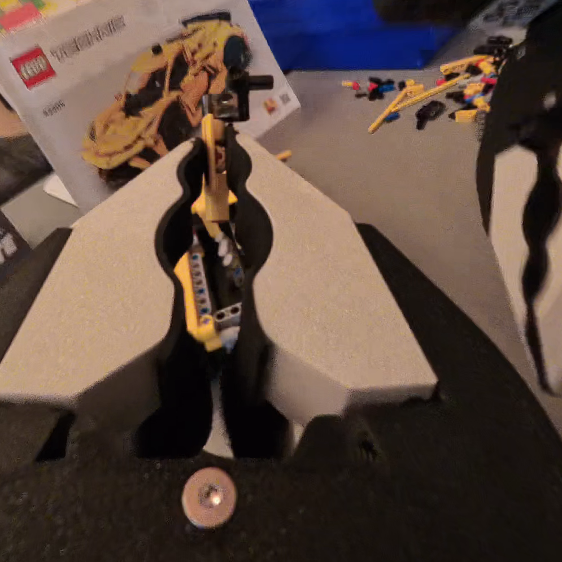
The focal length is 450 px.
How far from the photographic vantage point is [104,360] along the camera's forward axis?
0.228ft

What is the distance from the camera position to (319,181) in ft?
1.283

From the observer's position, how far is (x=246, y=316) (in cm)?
8.0

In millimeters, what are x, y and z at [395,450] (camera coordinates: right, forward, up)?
(14, 67, -20)

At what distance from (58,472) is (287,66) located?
607 millimetres

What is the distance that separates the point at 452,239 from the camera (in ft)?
1.020

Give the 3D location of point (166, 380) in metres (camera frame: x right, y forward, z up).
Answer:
(-0.019, 0.075, -0.015)

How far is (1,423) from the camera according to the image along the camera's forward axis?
6.2 cm

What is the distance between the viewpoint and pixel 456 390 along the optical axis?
7.4cm

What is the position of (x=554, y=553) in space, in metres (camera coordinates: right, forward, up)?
(0.028, 0.061, -0.027)

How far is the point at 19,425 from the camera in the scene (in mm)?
62

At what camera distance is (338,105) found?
0.478 meters

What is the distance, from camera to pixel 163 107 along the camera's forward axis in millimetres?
392
